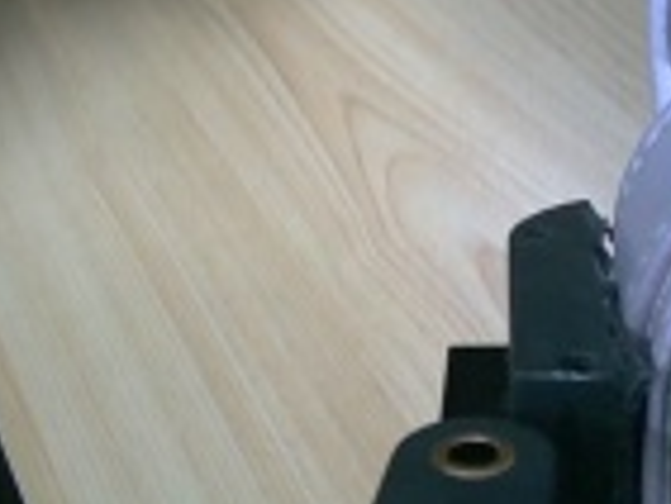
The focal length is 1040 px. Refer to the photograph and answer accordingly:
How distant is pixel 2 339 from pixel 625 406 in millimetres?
249

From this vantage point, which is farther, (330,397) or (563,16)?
(563,16)

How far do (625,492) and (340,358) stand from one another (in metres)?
0.178

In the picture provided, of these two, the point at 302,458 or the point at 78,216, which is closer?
the point at 302,458

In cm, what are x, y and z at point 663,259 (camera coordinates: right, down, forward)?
(2.9, 0.1, 8.9)

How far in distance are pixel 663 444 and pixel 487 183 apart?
0.190m

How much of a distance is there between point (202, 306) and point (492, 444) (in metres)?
0.213

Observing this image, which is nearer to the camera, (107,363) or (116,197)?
(107,363)

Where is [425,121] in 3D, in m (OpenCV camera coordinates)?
(0.026, -0.037, 0.290)

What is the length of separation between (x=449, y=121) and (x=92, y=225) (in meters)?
0.108

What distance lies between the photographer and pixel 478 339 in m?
0.246

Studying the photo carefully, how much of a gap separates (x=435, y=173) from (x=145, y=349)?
89 millimetres

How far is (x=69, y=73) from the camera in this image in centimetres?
35.5

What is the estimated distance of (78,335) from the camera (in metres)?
0.294

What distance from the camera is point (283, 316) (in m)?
0.272

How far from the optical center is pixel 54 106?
0.348m

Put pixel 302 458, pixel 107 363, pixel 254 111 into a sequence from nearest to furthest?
pixel 302 458 < pixel 107 363 < pixel 254 111

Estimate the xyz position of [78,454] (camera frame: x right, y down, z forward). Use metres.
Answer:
(-0.062, 0.050, 0.274)

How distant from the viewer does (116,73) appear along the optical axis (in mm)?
347

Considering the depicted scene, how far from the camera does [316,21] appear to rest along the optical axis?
1.074ft

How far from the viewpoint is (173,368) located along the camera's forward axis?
0.907 ft

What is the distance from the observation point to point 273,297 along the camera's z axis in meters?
0.277

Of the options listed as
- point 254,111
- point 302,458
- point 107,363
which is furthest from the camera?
point 254,111
